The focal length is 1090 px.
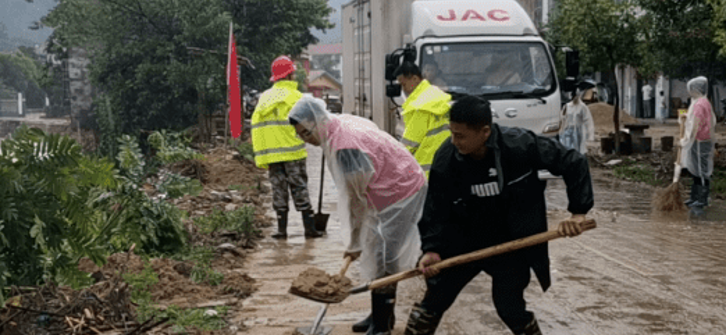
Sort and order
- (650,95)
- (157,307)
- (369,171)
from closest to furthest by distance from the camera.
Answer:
(369,171)
(157,307)
(650,95)

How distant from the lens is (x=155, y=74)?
31.8 metres

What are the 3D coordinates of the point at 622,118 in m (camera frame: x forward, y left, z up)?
(30.61, -7.22, 1.35)

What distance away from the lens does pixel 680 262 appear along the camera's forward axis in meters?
9.86

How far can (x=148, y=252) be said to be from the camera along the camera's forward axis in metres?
9.87

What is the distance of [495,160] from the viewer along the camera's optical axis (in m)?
5.42

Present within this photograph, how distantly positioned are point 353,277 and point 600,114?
62.9ft

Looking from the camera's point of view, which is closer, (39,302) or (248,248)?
(39,302)

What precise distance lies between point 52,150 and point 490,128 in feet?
7.96

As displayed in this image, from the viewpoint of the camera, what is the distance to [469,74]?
50.7 ft

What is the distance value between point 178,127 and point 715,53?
54.5 ft

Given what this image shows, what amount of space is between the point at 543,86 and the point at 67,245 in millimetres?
10242

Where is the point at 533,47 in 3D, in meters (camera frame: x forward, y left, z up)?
(15.62, -2.42, 1.70)

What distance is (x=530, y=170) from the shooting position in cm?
548

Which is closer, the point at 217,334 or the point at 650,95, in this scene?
the point at 217,334

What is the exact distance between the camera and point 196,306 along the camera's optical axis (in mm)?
7902

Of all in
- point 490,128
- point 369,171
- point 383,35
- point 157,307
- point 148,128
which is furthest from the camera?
point 148,128

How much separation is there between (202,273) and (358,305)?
1639 mm

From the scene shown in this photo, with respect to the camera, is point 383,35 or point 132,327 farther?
point 383,35

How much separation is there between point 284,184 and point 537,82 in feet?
17.4

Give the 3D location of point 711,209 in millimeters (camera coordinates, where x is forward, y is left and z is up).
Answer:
(14189, -4494, -541)

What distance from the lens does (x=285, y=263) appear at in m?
10.1

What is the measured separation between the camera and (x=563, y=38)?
86.6 feet
